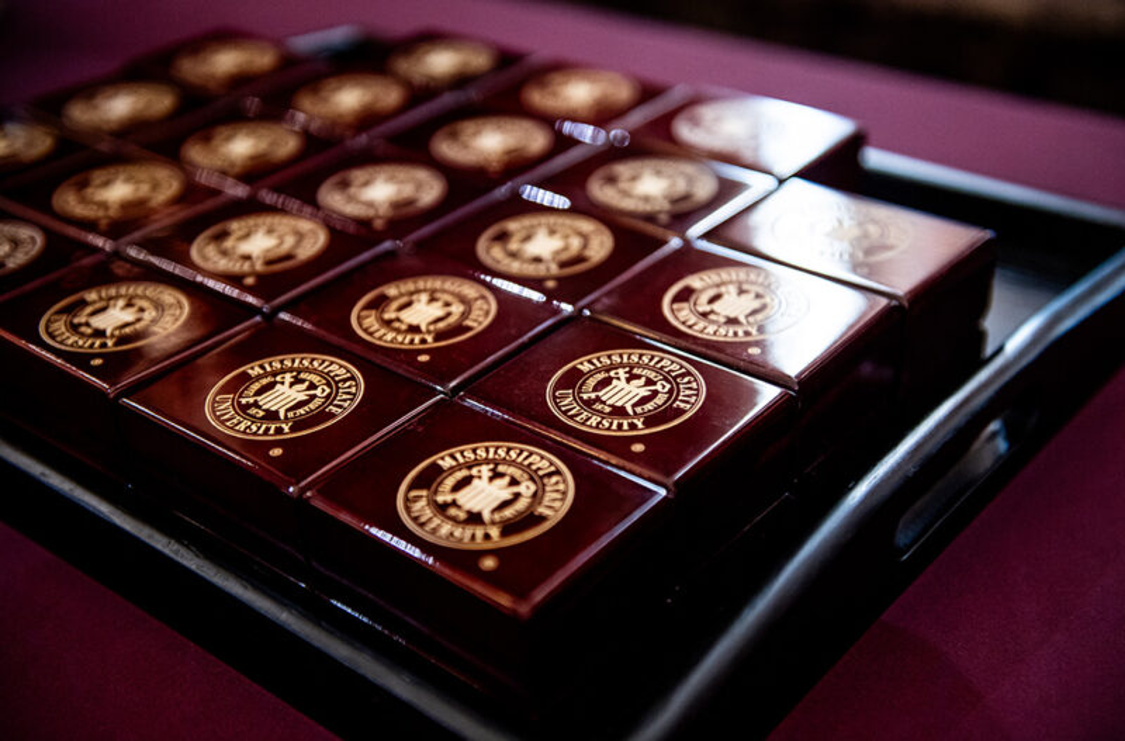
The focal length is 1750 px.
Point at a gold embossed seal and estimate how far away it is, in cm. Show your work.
Position in the image: (485, 495)
Opposite edges: (398, 505), (573, 485)
Size in pixels = √((573 - 398)² + (505 - 485)²) = 176 px
Actual size ≈ 4.3 cm
Depth = focal length · actual size / size in pixels = 1750 · 4.3 / 176 = 42.8 cm
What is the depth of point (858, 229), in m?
0.541
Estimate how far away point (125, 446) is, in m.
0.483
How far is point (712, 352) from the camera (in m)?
0.479
